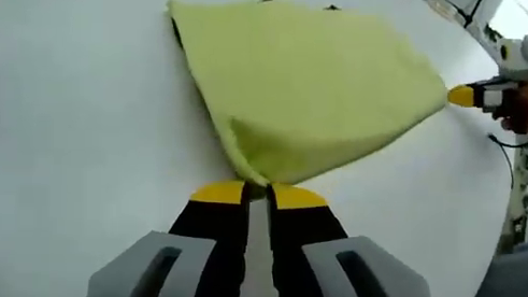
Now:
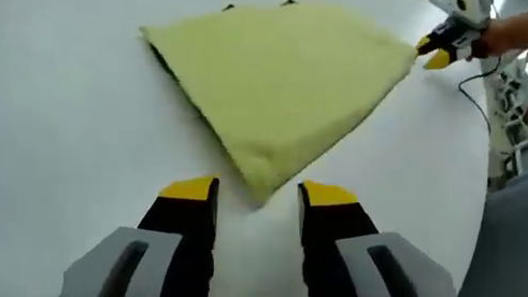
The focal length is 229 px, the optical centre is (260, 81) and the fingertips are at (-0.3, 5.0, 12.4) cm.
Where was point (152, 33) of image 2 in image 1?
[176, 8]
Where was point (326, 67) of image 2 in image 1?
[355, 80]
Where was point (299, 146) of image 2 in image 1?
[302, 155]
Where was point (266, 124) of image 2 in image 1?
[271, 123]
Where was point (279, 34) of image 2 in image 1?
[311, 36]
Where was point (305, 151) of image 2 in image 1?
[309, 161]
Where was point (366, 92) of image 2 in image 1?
[391, 117]
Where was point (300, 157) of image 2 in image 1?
[301, 167]
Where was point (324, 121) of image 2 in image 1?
[337, 135]
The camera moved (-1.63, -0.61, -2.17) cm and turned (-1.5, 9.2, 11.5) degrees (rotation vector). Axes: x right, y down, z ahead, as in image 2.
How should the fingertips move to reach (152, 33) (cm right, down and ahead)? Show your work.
In image 1: (176, 8)
Lens distortion: too large to triangulate
Depth by eye: about 21.6 cm
Right of the camera: about -11.3 cm
Down from the camera: about -4.9 cm
Offset = (right, down, depth) - fingertips = (-11.3, -4.9, 21.6) - (-0.3, 5.0, 12.4) = (-11.0, -9.9, 9.2) cm
Between the fingers? no
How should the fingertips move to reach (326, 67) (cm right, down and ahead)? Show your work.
In image 1: (355, 80)
Lens distortion: too large to triangulate
Depth by eye: about 25.0 cm
Right of the camera: about 7.4 cm
Down from the camera: about -1.6 cm
Offset = (right, down, depth) - fingertips = (7.4, -1.6, 25.0) - (-0.3, 5.0, 12.4) = (7.7, -6.6, 12.6) cm
Between the fingers? no
